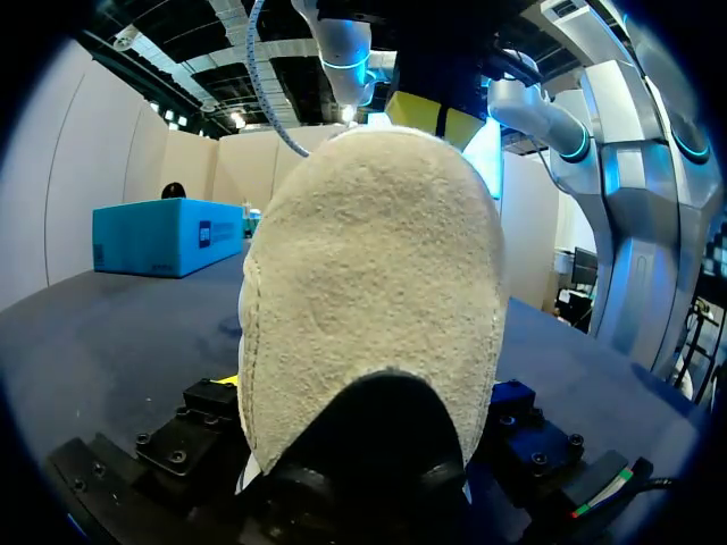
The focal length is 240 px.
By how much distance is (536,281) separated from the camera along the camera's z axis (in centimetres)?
219.1

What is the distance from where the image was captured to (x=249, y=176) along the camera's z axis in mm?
2211

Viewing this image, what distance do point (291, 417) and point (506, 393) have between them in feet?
0.24

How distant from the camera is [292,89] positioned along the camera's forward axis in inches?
140.32

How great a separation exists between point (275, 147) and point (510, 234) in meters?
2.62

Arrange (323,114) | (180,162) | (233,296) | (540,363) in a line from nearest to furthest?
1. (540,363)
2. (233,296)
3. (180,162)
4. (323,114)

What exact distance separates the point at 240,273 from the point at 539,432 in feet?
1.56

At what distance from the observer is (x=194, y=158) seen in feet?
6.20

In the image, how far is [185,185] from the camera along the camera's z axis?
73.34 inches

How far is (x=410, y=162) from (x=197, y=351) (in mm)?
198

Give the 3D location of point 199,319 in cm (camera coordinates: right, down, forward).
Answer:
(-17.0, 4.3, 20.8)

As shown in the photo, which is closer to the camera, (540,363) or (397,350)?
(397,350)

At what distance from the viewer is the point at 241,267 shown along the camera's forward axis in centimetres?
47.1

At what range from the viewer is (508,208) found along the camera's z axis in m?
2.07

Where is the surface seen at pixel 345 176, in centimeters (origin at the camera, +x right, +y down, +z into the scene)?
(-0.3, -2.3, 5.1)

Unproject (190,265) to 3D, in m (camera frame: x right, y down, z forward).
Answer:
(-0.320, -0.025, 0.368)

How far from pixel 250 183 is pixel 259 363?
266.9cm

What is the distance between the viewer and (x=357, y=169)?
5.1 cm

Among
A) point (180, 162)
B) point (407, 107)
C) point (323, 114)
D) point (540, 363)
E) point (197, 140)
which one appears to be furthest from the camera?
point (323, 114)

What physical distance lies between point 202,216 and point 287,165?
209.9 centimetres

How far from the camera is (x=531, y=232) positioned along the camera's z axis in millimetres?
2087

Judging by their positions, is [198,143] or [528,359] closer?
[528,359]

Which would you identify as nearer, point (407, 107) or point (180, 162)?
point (407, 107)
